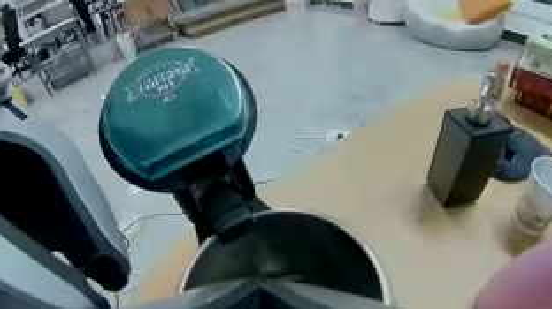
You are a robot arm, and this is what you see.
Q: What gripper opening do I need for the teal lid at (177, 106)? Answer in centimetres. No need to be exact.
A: 8
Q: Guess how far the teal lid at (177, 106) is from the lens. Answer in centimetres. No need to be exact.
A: 14
